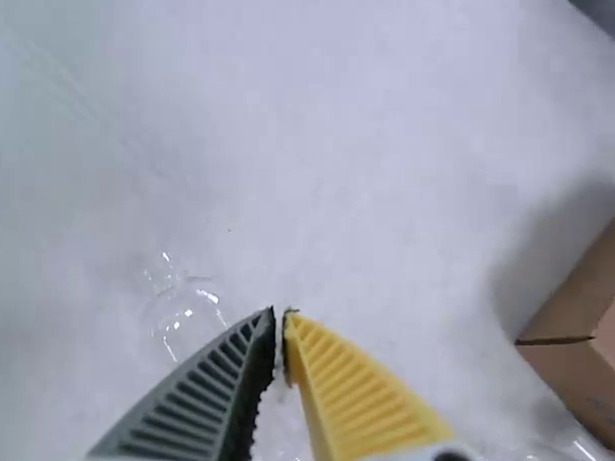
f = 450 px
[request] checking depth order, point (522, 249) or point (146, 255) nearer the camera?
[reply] Point (146, 255)
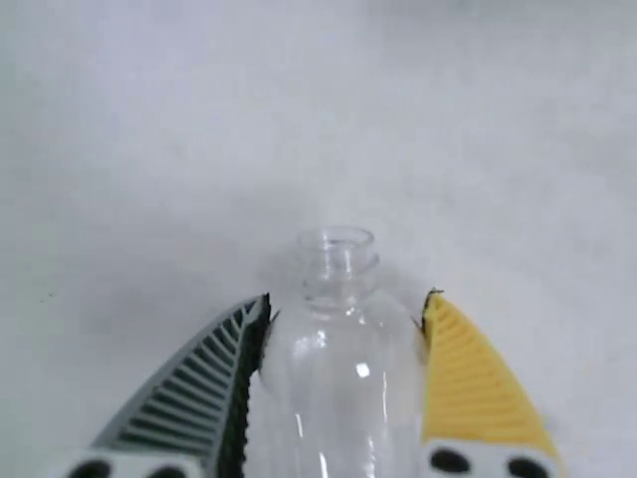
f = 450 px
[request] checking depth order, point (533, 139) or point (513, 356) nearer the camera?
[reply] Point (533, 139)
